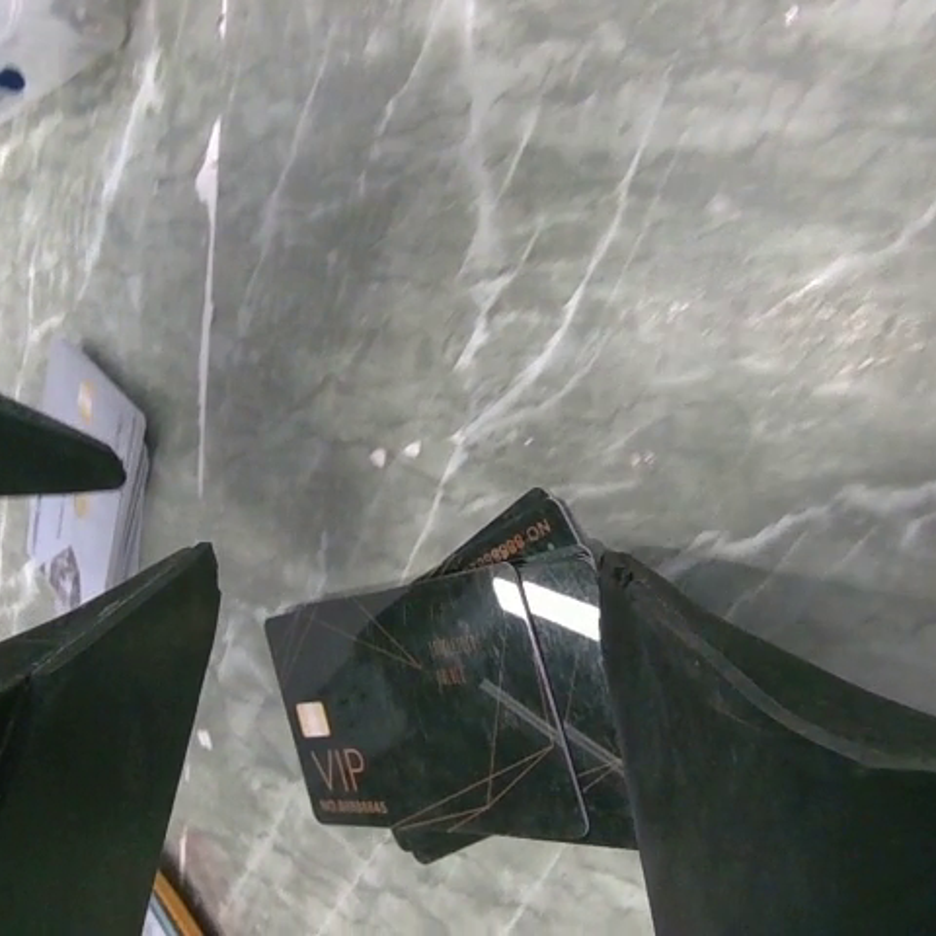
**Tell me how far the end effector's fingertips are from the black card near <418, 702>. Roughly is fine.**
around 2 in

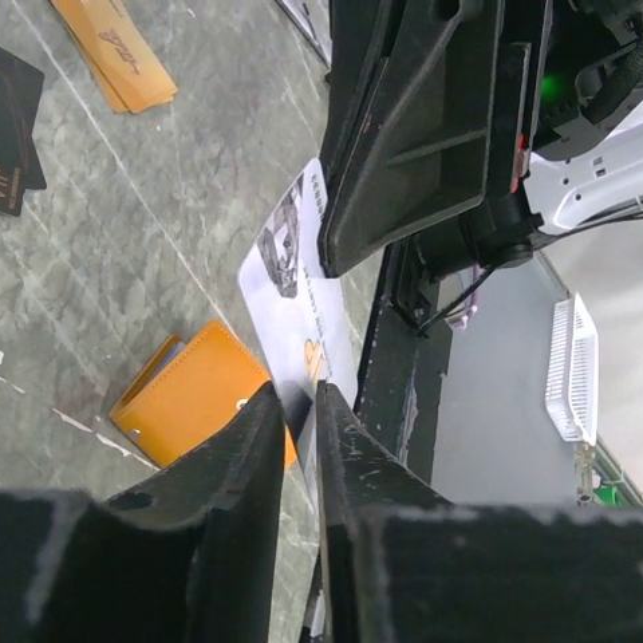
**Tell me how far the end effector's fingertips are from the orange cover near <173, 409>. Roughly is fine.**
around 8 in

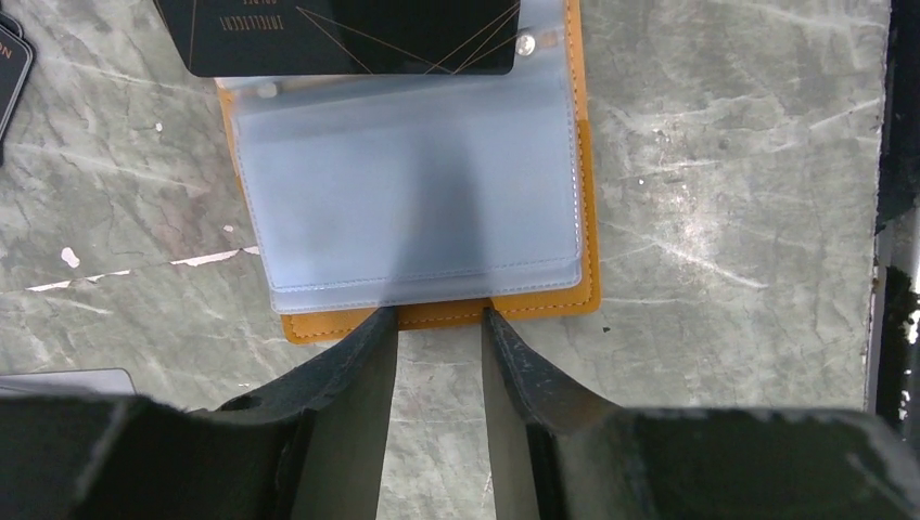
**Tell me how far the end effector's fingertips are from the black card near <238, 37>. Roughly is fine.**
around 4 in

